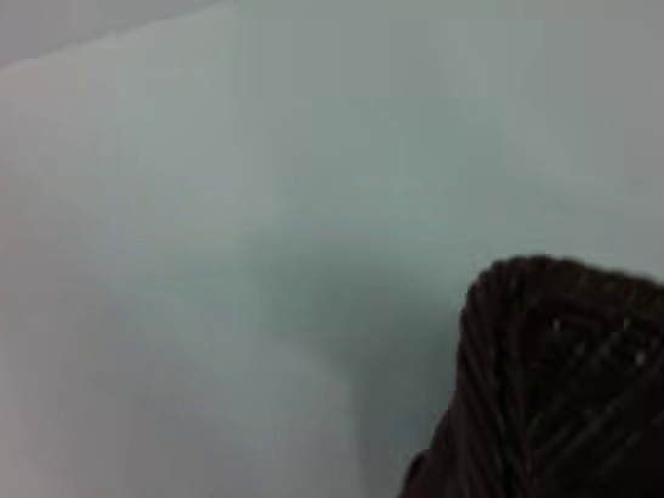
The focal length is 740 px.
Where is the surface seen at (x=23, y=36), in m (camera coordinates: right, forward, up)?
(-0.146, 0.348, 0.101)

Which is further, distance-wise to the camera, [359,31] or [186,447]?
[359,31]

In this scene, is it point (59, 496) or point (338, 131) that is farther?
point (338, 131)

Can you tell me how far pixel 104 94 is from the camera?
36.5 cm

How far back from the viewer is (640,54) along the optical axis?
0.402 m

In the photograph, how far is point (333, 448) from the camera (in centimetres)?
30.1

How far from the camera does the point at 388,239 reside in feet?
1.134

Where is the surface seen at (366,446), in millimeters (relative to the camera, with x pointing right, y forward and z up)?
(14, 304, -80)

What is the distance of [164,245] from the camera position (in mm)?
331

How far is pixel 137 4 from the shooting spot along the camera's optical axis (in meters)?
0.364

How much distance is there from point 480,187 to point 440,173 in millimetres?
20

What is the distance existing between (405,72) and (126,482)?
239 mm

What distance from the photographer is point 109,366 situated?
30.1cm

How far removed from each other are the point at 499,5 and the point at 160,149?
0.199 m

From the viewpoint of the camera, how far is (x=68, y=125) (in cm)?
35.3

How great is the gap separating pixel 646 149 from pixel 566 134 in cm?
4.0

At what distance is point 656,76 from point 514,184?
0.347 ft

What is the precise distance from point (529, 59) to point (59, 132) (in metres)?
0.240

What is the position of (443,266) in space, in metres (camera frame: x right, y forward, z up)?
(0.051, 0.342, -0.008)

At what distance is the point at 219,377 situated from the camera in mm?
307
